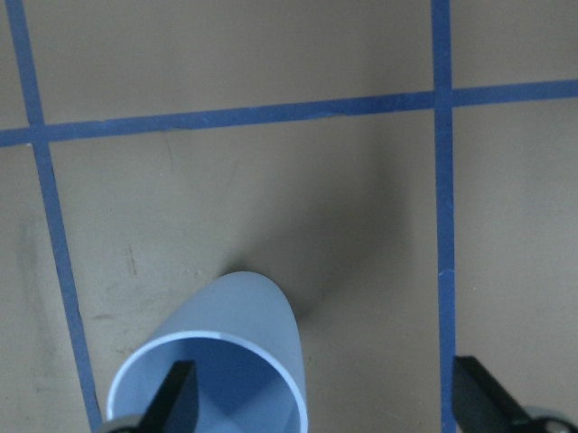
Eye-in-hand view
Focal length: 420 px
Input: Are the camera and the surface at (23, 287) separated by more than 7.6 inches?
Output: Yes.
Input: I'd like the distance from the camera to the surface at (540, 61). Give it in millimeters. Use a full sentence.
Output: The range from the camera to the surface at (540, 61) is 225 millimeters.
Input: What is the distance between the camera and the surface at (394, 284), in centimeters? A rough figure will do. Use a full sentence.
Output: The z-distance from the camera to the surface at (394, 284) is 25 centimeters.
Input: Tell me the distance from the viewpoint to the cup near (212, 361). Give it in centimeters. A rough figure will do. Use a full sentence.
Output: The camera sees the cup near (212, 361) at a depth of 24 centimeters.
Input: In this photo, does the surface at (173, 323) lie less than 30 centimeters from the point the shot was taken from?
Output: Yes.
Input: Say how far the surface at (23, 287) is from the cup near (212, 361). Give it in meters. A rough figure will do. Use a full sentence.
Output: distance from the surface at (23, 287) to the cup near (212, 361) is roughly 0.13 meters
